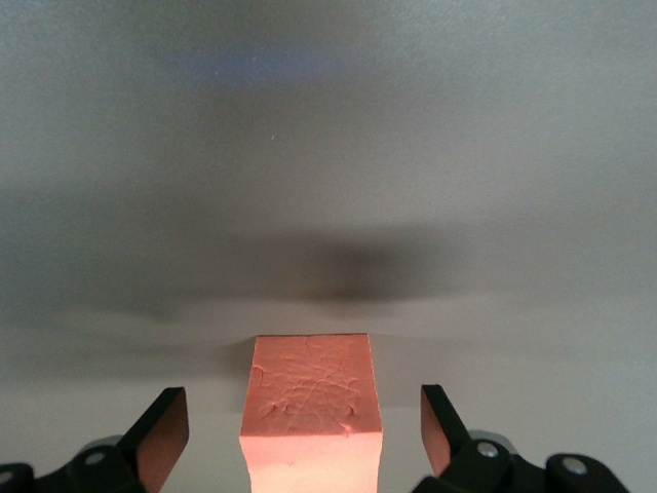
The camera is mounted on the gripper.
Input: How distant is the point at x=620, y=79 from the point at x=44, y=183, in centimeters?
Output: approximately 23.8 centimeters
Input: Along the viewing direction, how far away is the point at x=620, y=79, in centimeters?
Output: approximately 15.1 centimeters
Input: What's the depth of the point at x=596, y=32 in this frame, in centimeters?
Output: approximately 14.2 centimeters
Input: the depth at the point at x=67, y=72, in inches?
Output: approximately 5.8 inches
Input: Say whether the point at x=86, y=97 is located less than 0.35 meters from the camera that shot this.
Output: yes
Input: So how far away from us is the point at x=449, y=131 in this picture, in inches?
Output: approximately 6.3 inches
